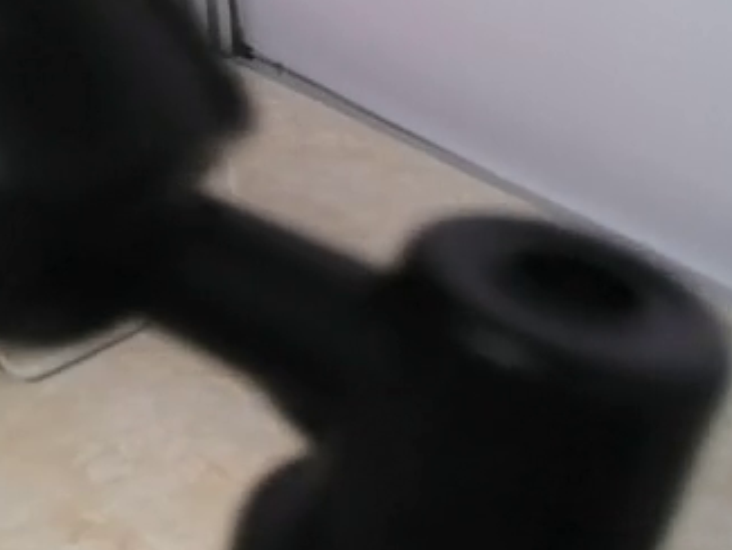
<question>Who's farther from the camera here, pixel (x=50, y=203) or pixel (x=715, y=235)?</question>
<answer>Pixel (x=715, y=235).</answer>
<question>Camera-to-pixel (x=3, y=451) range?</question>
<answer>17.1 inches.</answer>
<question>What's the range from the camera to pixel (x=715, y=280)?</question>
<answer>22.0 inches.</answer>
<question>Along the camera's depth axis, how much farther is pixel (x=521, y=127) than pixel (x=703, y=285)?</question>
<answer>4.0 inches.</answer>
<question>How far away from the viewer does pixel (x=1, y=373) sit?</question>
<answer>18.8 inches.</answer>
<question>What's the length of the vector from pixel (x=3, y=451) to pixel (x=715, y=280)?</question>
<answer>13.5 inches.</answer>
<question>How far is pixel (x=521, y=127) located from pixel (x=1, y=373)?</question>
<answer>12.4 inches.</answer>
